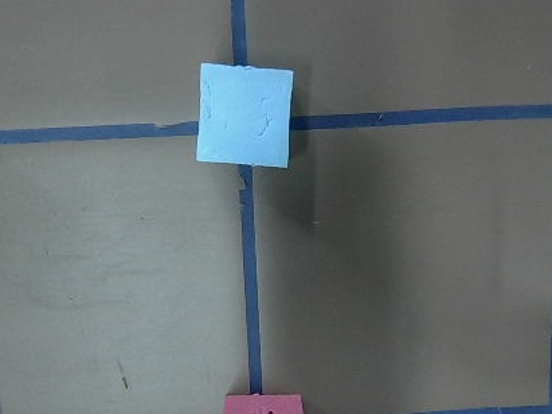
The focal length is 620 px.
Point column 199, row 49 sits 45 cm from the camera.
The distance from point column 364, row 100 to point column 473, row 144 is 9 cm.
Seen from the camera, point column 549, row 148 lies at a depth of 46 cm.
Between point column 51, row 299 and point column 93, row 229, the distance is 6 cm.
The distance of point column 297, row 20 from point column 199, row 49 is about 7 cm.
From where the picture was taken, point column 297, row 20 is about 45 cm away.
